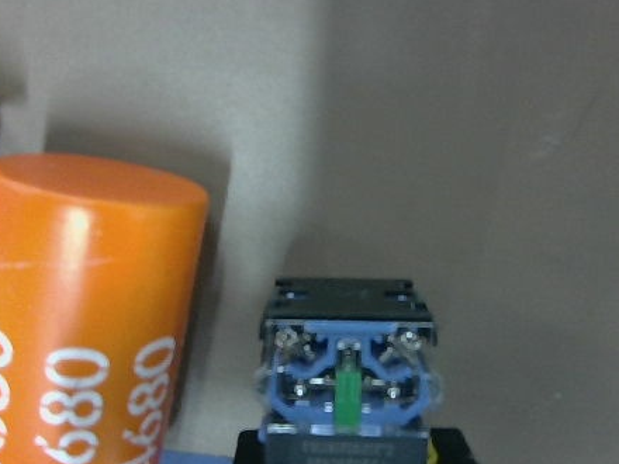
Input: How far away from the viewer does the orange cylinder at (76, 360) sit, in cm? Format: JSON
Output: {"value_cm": 12.8}
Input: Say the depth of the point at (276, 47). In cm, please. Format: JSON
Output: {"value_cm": 15.7}
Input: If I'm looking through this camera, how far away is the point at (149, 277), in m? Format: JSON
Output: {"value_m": 0.131}
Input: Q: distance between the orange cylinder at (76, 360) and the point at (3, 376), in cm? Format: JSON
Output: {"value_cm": 1.5}
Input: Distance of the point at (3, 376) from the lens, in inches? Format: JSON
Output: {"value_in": 5.1}
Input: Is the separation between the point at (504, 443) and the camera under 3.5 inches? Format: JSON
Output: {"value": false}
